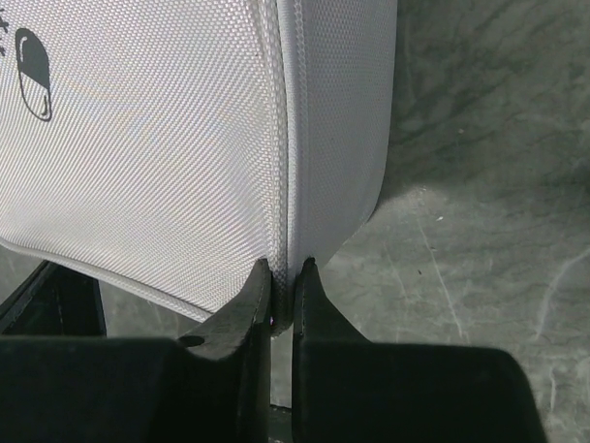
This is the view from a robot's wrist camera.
shallower of the spot at pixel column 108, row 431 and the spot at pixel column 158, row 169 - The spot at pixel column 108, row 431
shallower of the spot at pixel column 228, row 149 and the spot at pixel column 420, row 86 - The spot at pixel column 228, row 149
shallower of the spot at pixel column 577, row 347 and the spot at pixel column 587, row 183 - The spot at pixel column 587, row 183
the spot at pixel column 581, row 58 distance to camera - 0.13 metres
